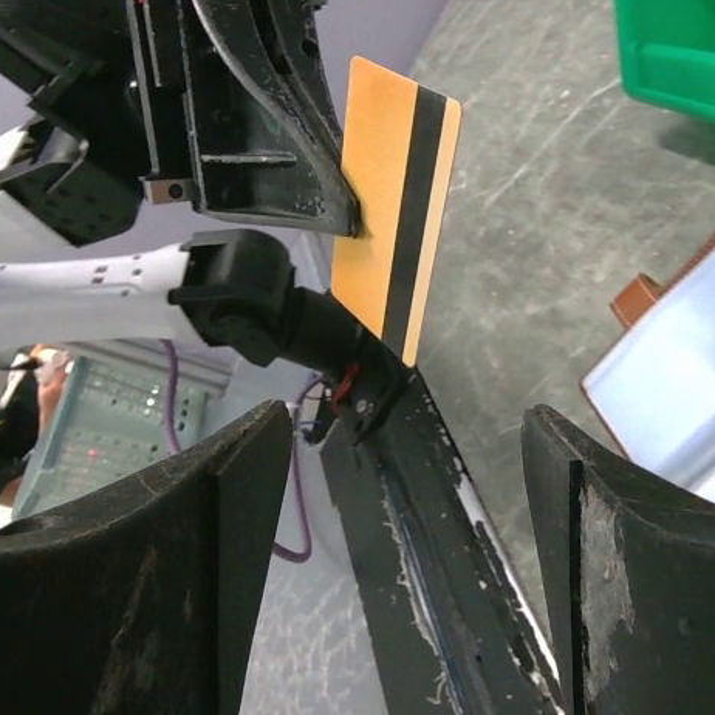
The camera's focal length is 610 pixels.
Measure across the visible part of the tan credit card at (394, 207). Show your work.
Actual size ≈ 8.3 cm
Edge pixels: (383, 340), (406, 78)
Apparent size = sqrt((406 - 383)^2 + (340 - 78)^2) = 263 px
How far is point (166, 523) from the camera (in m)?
0.08
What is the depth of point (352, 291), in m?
0.22
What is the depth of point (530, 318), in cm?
36.3
